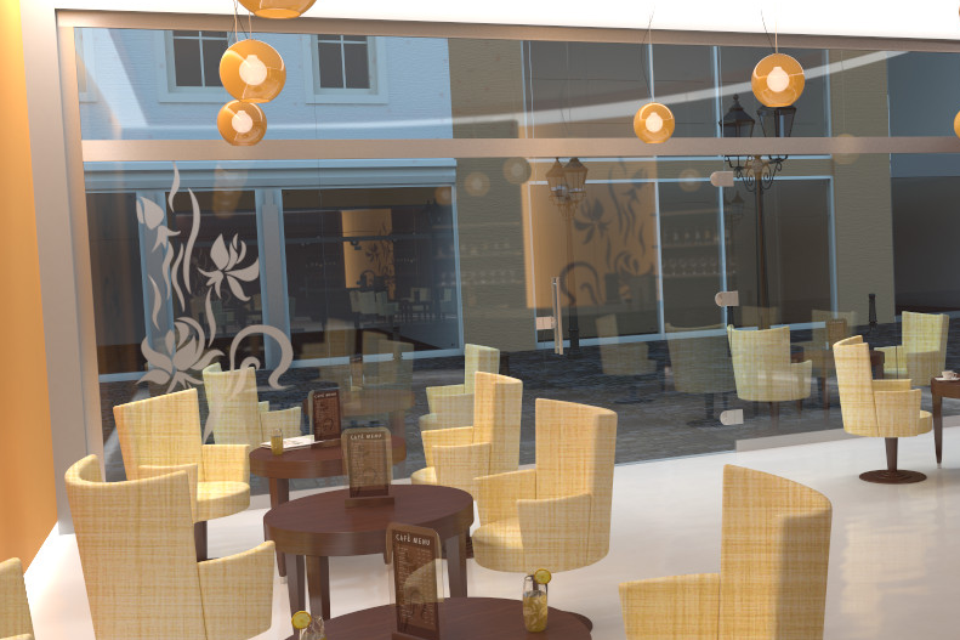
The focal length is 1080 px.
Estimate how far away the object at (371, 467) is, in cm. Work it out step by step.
Opposite edges: (366, 427), (370, 506)
Actual span: about 33.5 cm
Apparent span = sqrt((370 - 366)^2 + (506 - 427)^2) = 79 px
Depth = focal length * actual span / apparent span = 1080 * 33.5 / 79 = 458.0 cm
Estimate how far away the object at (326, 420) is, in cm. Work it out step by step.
Opposite edges: (323, 389), (328, 446)
Actual span: about 32.8 cm
Apparent span = sqrt((328 - 323)^2 + (446 - 389)^2) = 57 px
Depth = focal length * actual span / apparent span = 1080 * 32.8 / 57 = 621.5 cm
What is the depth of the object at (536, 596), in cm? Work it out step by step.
Opposite edges: (538, 569), (532, 632)
Actual span: about 17.4 cm
Apparent span = sqrt((538 - 532)^2 + (632 - 569)^2) = 63 px
Depth = focal length * actual span / apparent span = 1080 * 17.4 / 63 = 298.3 cm
